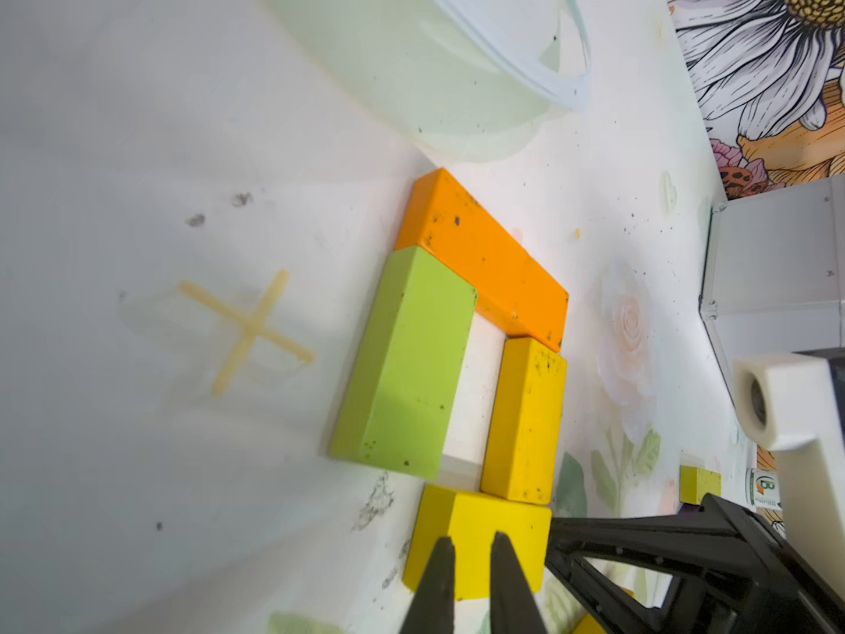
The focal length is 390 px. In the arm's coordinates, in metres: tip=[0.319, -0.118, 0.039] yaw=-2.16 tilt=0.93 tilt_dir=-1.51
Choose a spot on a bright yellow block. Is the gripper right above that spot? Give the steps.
Bright yellow block: pixel (478, 514)
Where the gripper would land: (389, 517)
Gap right in the image: about 0.026 m
Gap up in the image: about -0.002 m
Image right, in the arm's axes = (cos(yaw), sin(yaw)) = (cos(-2.16), sin(-2.16)) = (-0.556, -0.831)
Image up, in the arm's axes = (-sin(yaw), cos(yaw)) = (0.831, -0.556)
Move = gap right * image right + gap up * image up = 0.026 * (-0.556, -0.831) + (-0.002) * (0.831, -0.556) = (-0.016, -0.020) m
Target = tip + move = (0.319, -0.118) + (-0.016, -0.020) = (0.303, -0.138) m
Distance to move = sqrt((-0.016)^2 + (-0.020)^2) = 0.026 m
Lined up (within 0.02 m)? 0.026 >= 0.02, so no
